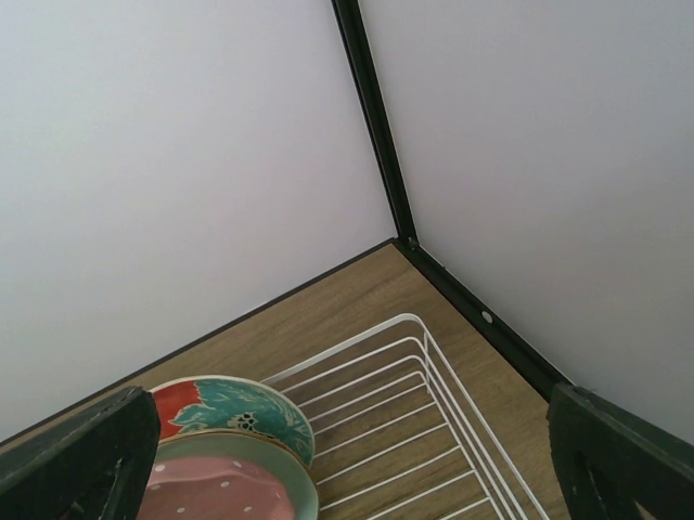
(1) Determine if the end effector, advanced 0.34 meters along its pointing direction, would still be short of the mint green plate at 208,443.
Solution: no
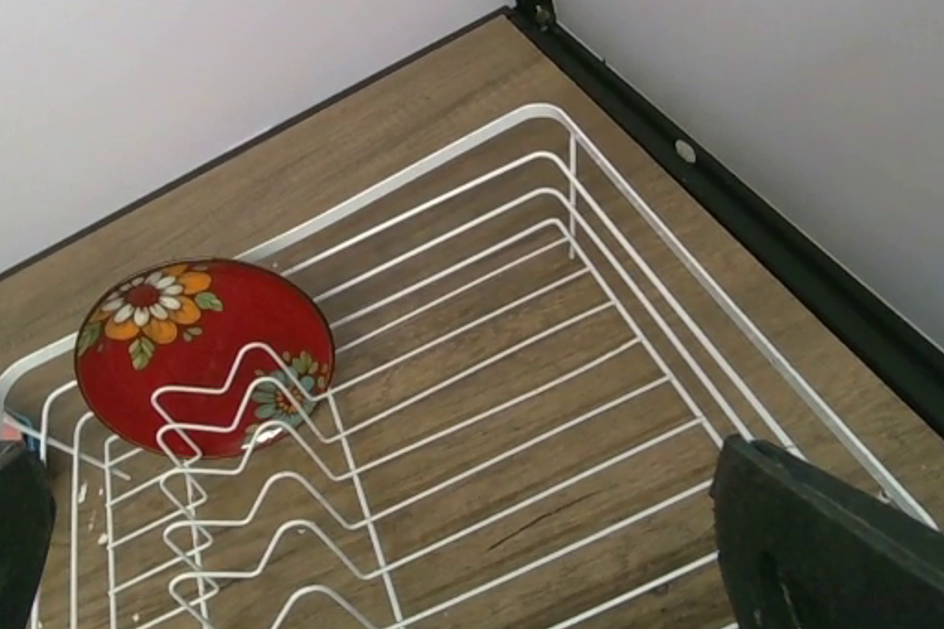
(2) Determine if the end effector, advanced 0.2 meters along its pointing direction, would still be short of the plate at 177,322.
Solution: yes
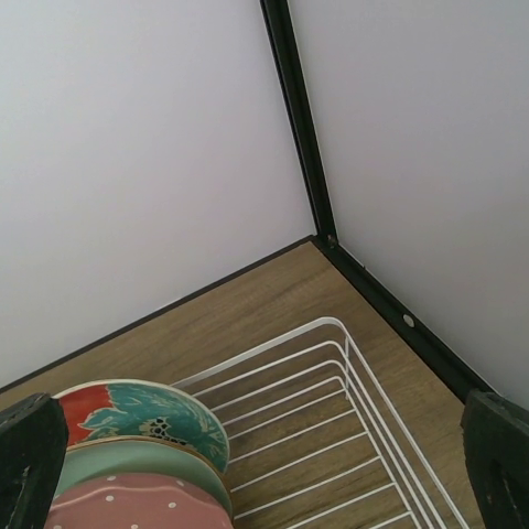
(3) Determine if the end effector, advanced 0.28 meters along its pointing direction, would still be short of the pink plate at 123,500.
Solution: no
